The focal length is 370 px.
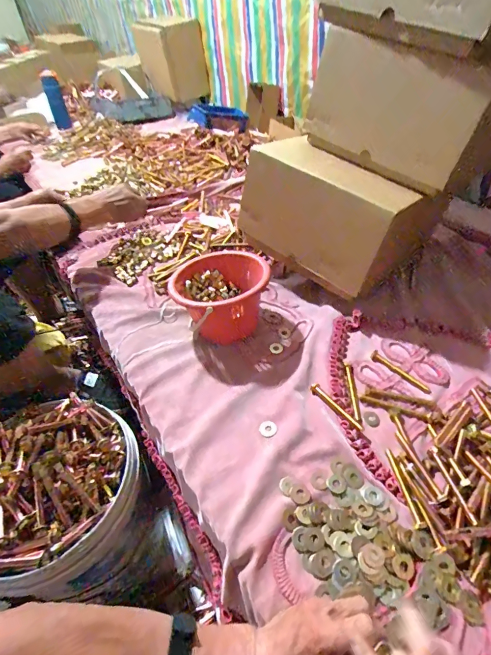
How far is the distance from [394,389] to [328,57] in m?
0.576

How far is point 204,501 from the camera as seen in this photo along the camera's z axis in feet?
1.601

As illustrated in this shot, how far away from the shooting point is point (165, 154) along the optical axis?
1.335 meters

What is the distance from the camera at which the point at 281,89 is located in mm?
1477

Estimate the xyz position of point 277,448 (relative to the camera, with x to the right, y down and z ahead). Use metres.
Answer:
(0.045, 0.172, 0.530)

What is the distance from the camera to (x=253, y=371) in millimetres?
634

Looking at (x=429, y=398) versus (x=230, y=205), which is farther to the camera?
(x=230, y=205)

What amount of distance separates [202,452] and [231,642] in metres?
0.224

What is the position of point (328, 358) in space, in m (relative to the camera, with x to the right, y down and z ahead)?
(0.142, 0.053, 0.639)

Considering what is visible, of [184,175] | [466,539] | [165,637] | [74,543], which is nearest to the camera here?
[165,637]

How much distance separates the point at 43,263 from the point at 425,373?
862 mm

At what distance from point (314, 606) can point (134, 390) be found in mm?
413

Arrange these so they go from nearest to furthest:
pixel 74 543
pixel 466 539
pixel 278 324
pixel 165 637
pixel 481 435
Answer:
pixel 165 637 < pixel 466 539 < pixel 481 435 < pixel 74 543 < pixel 278 324

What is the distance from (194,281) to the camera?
0.703m

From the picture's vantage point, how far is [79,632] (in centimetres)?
31.2

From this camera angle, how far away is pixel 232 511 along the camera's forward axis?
0.476 metres

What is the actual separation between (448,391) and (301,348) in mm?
242

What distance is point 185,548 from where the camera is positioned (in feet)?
2.769

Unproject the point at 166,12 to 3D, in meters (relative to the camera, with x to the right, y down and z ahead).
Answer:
(-0.472, -1.885, 2.232)

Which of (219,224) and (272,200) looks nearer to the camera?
(272,200)

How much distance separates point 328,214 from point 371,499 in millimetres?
540

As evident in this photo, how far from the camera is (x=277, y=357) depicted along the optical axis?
2.165 feet

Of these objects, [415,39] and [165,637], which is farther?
[415,39]
